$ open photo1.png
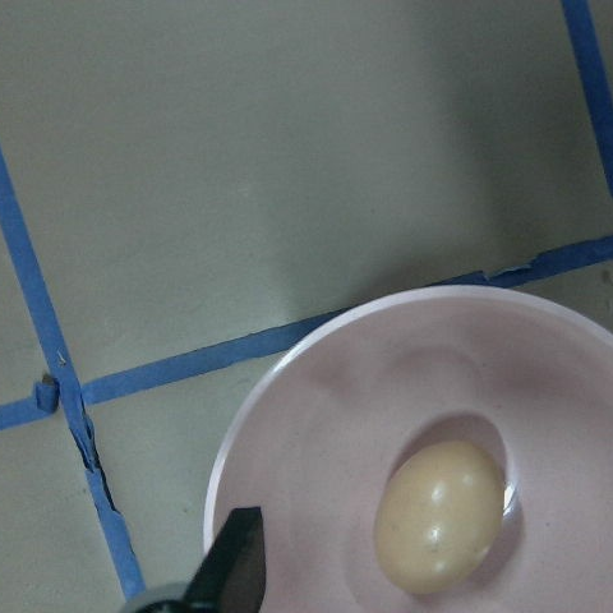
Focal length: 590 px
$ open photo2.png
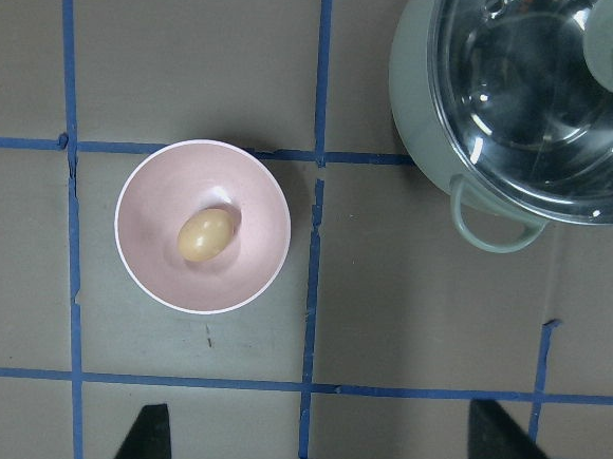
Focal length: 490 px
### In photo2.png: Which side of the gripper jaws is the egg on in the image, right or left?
left

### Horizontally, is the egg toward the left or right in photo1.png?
right

